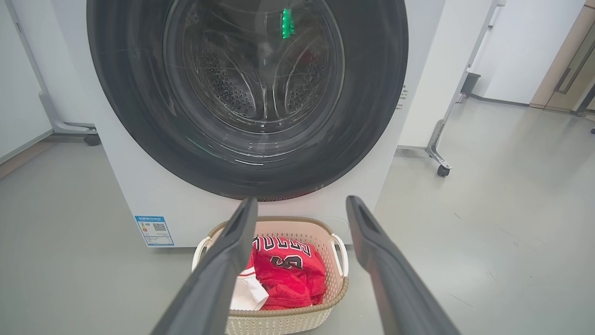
[request] Could you figure out which of the spot at pixel (149, 122) and the washing machine near (139, 199) is farther away? Answer in JSON.
[reply] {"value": "washing machine near (139, 199)"}
[request] Report the depth value at the spot at pixel (150, 168). (in centimeters) Answer in JSON.
[reply] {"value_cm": 44.3}
[request] Would you say the spot at pixel (495, 56) is behind the spot at pixel (266, 286), depth-wise, from the camera's view? Answer in JSON.
[reply] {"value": true}
[request] From where this photo was taken, how far away is the spot at pixel (399, 281), in centimeters? Answer in JSON.
[reply] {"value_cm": 6.6}
[request] Is the spot at pixel (521, 281) more distant from the camera than 30 centimetres? Answer in JSON.
[reply] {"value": true}
[request] i need the depth for the spot at pixel (406, 206)
(in centimeters) Answer in JSON.
[reply] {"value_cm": 82.8}
